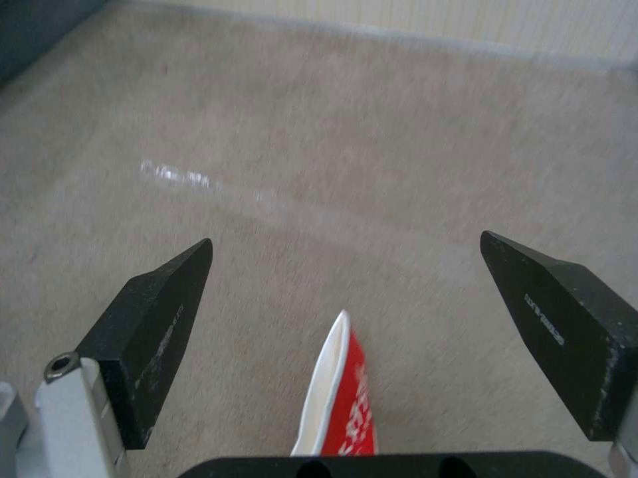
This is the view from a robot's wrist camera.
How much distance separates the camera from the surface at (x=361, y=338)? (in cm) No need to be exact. Its depth is about 33cm.
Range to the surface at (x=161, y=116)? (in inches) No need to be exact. It's 21in away.
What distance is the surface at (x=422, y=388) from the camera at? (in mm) I'd estimate 308mm.
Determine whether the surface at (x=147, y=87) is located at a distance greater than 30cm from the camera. yep
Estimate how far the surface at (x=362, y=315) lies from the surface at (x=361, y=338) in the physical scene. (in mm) Approximately 20mm.
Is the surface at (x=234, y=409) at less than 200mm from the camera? nope
